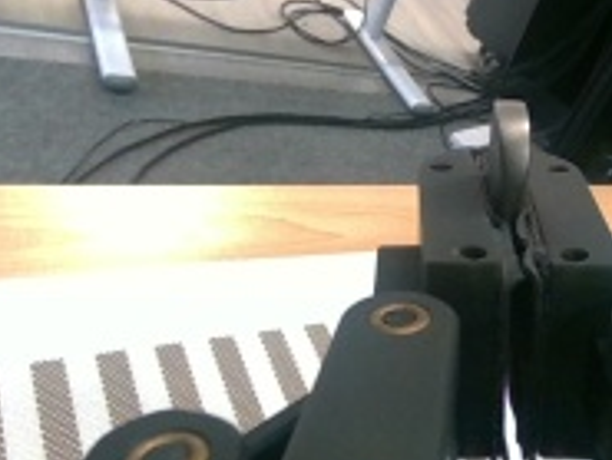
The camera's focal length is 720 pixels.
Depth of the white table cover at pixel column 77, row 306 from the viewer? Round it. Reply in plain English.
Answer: In camera coordinates, the white table cover at pixel column 77, row 306 has a depth of 32 cm.
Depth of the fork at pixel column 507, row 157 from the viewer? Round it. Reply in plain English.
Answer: In camera coordinates, the fork at pixel column 507, row 157 has a depth of 9 cm.
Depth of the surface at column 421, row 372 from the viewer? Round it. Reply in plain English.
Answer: In camera coordinates, the surface at column 421, row 372 has a depth of 7 cm.
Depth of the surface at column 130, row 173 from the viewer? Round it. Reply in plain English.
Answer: In camera coordinates, the surface at column 130, row 173 has a depth of 143 cm.
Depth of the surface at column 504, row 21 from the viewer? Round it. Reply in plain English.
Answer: In camera coordinates, the surface at column 504, row 21 has a depth of 197 cm.
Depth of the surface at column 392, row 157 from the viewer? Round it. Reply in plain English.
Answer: In camera coordinates, the surface at column 392, row 157 has a depth of 172 cm.
